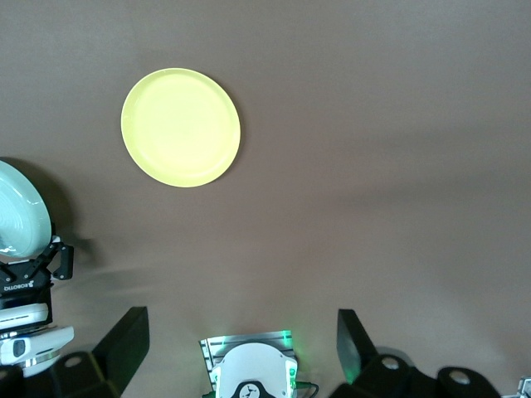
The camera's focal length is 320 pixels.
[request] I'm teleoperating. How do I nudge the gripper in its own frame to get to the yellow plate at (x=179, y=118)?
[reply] It's 12.4 cm left, 14.8 cm up and 36.0 cm forward in the gripper's frame.
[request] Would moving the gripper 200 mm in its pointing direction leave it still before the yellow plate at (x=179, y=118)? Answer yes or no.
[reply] Yes
